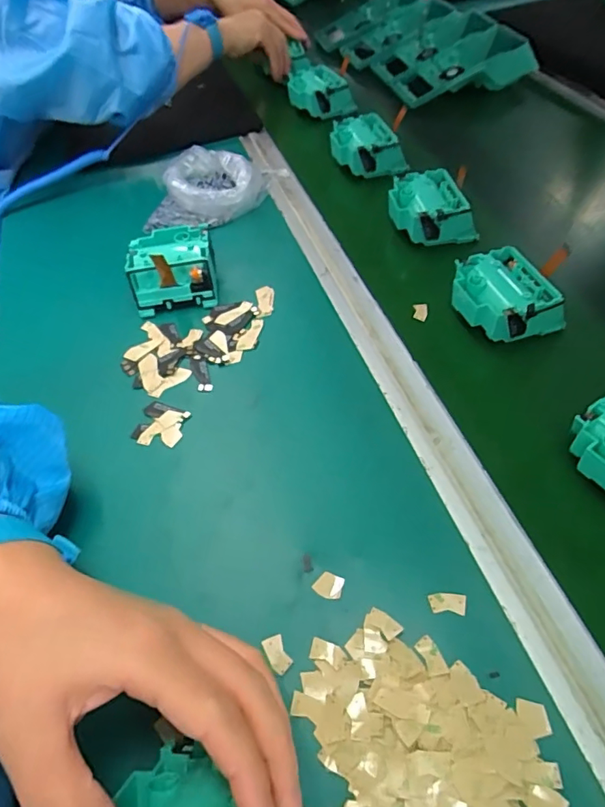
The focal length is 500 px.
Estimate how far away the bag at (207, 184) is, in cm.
54.9
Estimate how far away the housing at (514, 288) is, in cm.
41.5
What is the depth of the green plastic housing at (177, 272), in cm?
46.1
